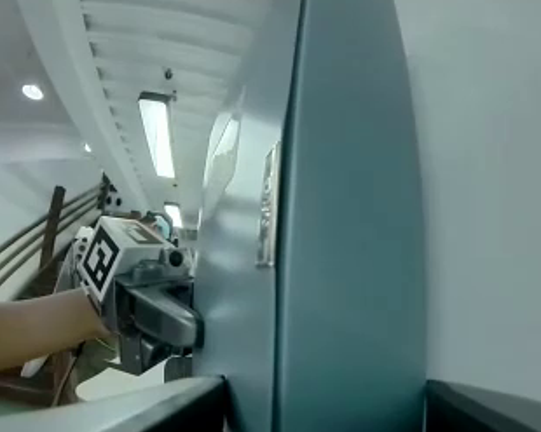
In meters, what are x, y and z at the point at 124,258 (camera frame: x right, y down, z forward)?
(-0.145, 0.039, 0.250)

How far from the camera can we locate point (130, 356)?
0.25 metres

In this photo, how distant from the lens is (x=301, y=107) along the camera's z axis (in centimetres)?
9.3

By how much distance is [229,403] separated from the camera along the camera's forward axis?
9.9 centimetres

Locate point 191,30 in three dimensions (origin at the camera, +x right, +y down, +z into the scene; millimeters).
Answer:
(-539, -1189, 1558)

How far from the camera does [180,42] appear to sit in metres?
1.65

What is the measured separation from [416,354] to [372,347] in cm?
1.9

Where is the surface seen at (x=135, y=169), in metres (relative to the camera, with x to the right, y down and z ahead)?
(-1.807, -0.635, 3.464)

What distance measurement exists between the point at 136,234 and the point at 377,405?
11.51 inches

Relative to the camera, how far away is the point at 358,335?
72 mm

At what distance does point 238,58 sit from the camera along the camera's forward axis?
1771 millimetres

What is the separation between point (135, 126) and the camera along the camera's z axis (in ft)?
8.44

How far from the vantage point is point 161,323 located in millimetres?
206

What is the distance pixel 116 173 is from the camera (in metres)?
3.14

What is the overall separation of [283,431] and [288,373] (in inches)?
0.70

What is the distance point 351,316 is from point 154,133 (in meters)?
2.29

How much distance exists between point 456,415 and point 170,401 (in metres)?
0.09
